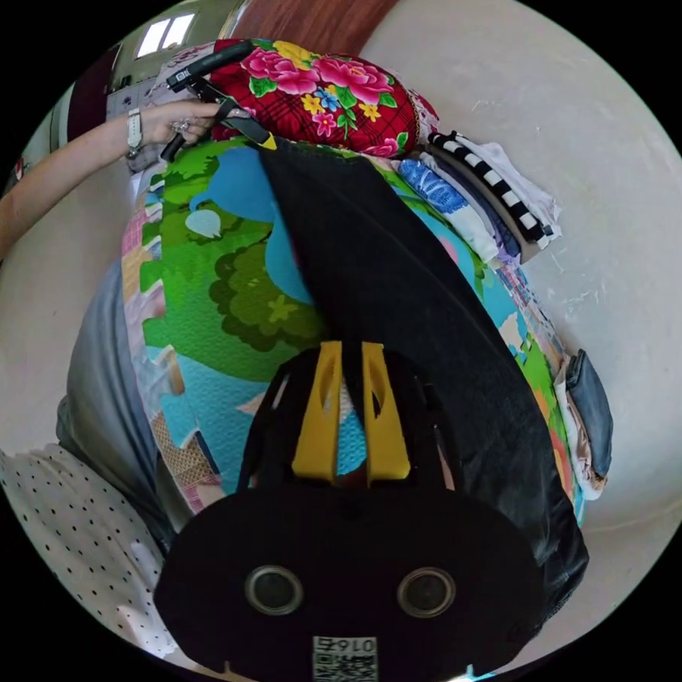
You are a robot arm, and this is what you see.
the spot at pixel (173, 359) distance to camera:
15.8 cm
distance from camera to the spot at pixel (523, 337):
41.9 cm
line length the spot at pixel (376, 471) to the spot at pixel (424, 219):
56.1 cm
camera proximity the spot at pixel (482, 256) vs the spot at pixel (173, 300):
The spot at pixel (173, 300)
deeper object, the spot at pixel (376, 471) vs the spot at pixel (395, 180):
The spot at pixel (395, 180)
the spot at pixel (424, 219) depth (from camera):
45.6 cm
